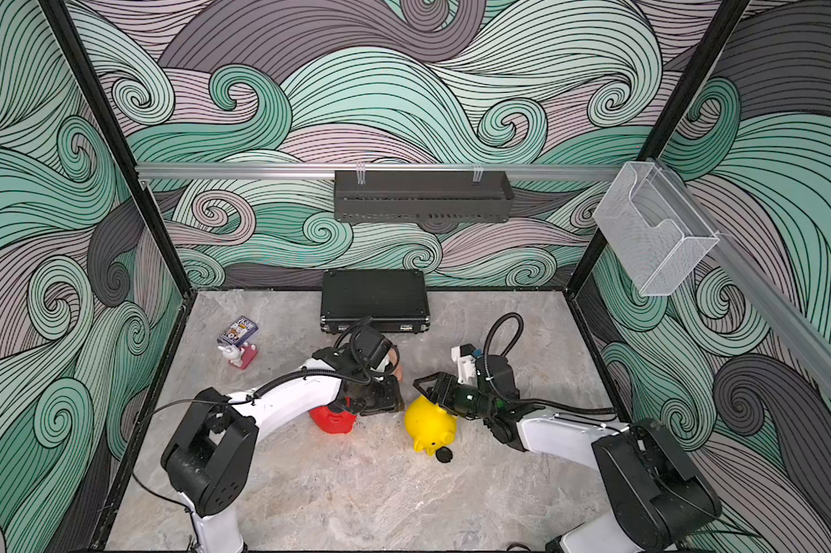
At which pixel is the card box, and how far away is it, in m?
(237, 332), 1.108 m
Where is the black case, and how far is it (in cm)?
(397, 299), 114.9 cm
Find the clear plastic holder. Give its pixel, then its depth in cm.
(650, 228), 81.3 cm
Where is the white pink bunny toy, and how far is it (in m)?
(240, 357), 1.028 m
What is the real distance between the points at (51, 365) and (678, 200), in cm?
125.5
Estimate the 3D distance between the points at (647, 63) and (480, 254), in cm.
54.5
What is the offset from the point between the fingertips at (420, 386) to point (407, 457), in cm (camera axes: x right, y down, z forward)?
-2.8, 15.6, -0.7
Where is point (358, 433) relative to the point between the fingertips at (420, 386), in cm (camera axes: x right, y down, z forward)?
-13.9, 11.4, 3.1
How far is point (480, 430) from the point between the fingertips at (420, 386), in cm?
18.4
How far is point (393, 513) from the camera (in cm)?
82.9
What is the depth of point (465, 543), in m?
0.79
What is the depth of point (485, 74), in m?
0.83
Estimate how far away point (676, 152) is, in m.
0.87
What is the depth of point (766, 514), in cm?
68.6
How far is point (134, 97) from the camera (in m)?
0.86
